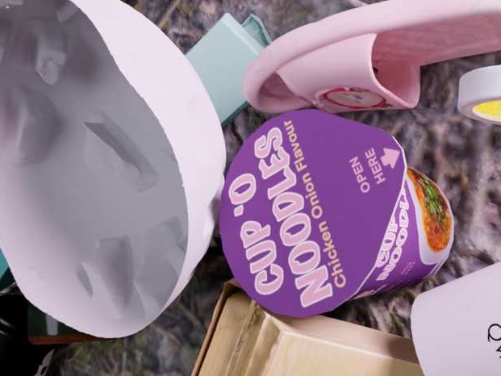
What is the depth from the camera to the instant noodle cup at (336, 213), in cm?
47.5
